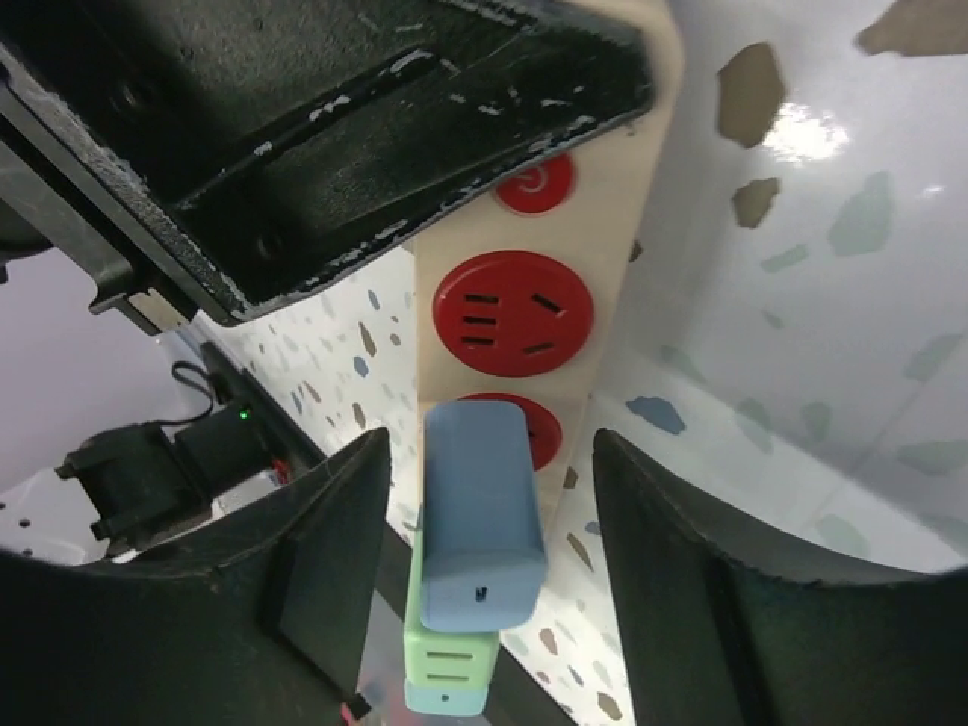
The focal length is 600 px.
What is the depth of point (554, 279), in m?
0.126
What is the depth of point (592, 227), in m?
0.118
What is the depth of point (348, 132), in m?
0.095
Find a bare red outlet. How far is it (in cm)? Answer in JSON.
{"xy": [511, 310], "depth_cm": 13.3}
